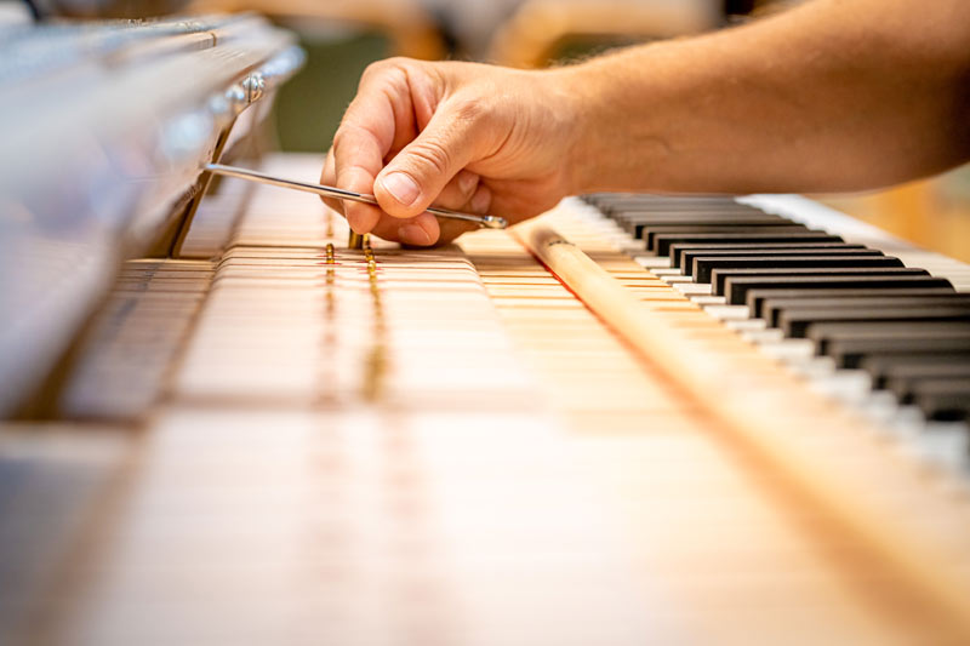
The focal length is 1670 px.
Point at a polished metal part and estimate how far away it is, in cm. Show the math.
Location: (342, 193)
Edge pixels: (204, 169), (507, 224)
Apparent size = sqrt((507 - 204)^2 + (224 - 169)^2) = 308 px
Real size ≈ 13.8 cm
Depth = focal length * real size / apparent size = 1670 * 13.8 / 308 = 74.8 cm
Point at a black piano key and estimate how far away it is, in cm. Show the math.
Location: (828, 283)
Edge pixels: (724, 287), (947, 280)
Apparent size = sqrt((947 - 724)^2 + (287 - 280)^2) = 223 px
Real size ≈ 9.2 cm
Depth = focal length * real size / apparent size = 1670 * 9.2 / 223 = 68.9 cm
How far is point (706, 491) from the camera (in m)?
0.518
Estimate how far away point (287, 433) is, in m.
0.540
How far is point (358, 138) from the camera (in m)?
0.792
